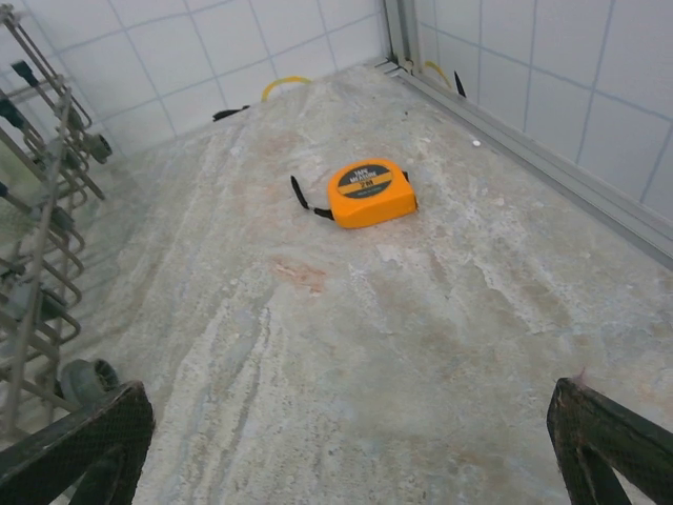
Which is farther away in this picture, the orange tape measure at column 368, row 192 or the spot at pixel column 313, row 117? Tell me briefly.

The spot at pixel column 313, row 117 is further away.

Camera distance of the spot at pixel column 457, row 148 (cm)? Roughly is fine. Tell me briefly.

It's roughly 34 cm from the lens.

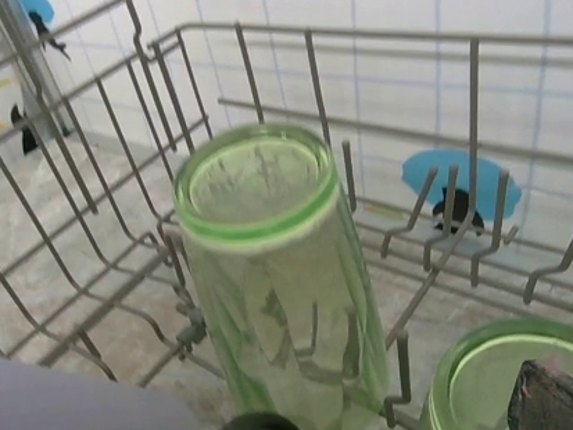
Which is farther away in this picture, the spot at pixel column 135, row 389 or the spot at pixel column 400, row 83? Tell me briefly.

The spot at pixel column 400, row 83 is further away.

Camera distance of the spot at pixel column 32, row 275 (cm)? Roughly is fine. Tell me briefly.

It's roughly 48 cm from the lens.

